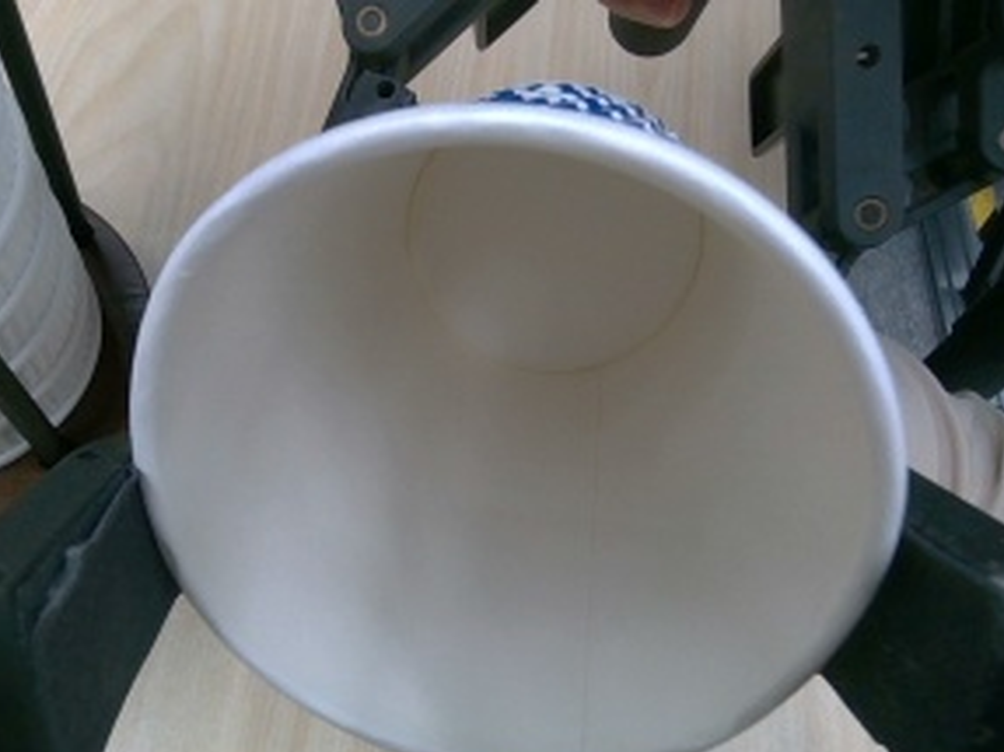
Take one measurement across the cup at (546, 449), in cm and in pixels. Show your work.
True size ≈ 7.4 cm
Endpoints: (149, 317), (886, 563)
Apparent size = √((886 − 149)² + (563 − 317)²) = 777 px
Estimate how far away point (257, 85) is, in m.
0.26
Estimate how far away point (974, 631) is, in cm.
6.2
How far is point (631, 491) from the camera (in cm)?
10.6
